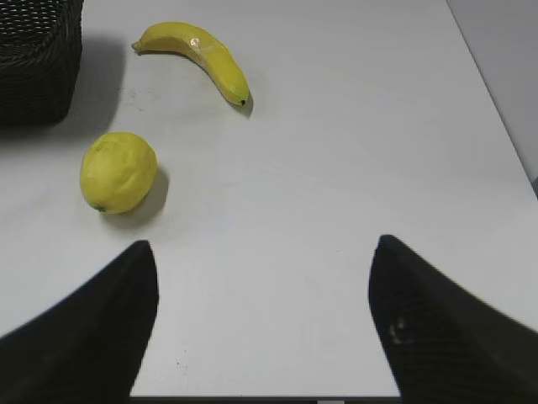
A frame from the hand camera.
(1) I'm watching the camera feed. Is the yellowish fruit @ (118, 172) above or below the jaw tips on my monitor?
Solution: Above.
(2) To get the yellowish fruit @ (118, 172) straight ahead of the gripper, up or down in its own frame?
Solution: Down.
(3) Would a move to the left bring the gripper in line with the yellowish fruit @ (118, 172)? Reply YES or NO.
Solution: YES.
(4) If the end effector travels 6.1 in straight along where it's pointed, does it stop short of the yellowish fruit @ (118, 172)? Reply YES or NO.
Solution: YES.
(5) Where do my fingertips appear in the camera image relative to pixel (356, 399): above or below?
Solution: Above.
